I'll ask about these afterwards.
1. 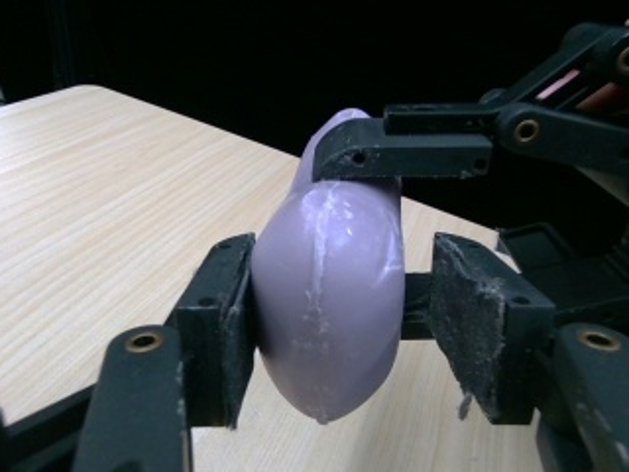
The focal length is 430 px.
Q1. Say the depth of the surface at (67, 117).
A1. ~49.5 cm

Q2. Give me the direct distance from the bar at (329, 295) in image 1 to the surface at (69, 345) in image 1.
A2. ~23.5 cm

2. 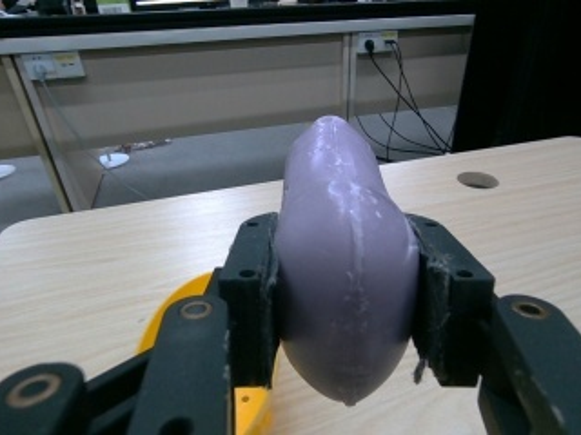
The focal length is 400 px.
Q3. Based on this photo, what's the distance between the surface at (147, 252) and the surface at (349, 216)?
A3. ~34.0 cm

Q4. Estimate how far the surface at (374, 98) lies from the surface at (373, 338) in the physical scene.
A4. ~194.5 cm

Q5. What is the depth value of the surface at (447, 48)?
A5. ~179.7 cm

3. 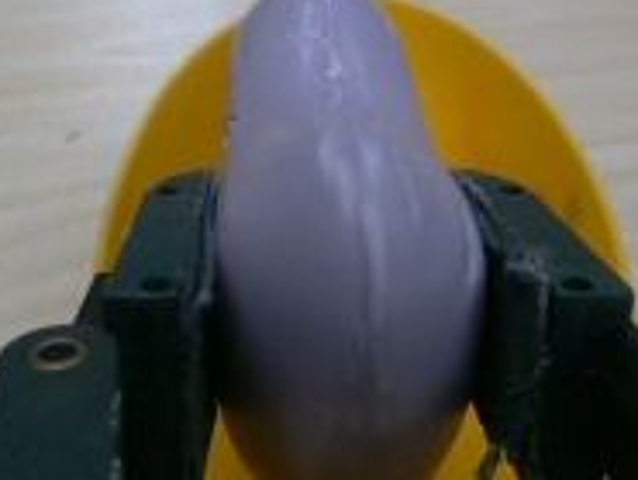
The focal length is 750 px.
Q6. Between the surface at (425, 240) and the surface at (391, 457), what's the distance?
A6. ~2.3 cm

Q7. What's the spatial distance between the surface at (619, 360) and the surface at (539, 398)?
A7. ~0.9 cm

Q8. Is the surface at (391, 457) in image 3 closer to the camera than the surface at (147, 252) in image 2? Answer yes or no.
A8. yes

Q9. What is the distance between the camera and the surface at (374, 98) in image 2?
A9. ~188.4 cm

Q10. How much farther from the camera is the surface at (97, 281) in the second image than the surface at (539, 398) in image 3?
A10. 26.8 cm

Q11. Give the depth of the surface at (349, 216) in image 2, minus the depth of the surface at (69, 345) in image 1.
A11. -17.8 cm

